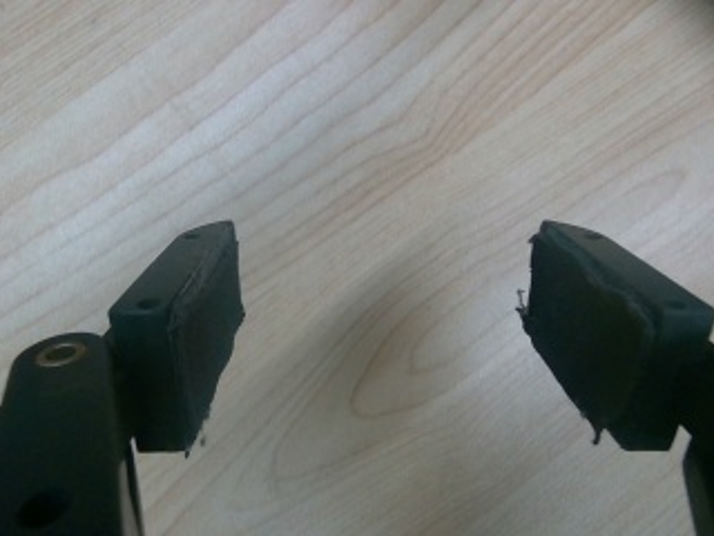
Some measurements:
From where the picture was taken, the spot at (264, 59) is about 0.154 m away.
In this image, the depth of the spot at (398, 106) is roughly 0.153 m.
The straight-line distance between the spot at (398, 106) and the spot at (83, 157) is 0.101 m.
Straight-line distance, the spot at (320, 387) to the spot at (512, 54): 0.121 m.
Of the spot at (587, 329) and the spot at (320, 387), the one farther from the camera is the spot at (320, 387).
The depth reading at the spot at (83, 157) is 0.151 m.
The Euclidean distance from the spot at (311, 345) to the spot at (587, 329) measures 0.082 m.
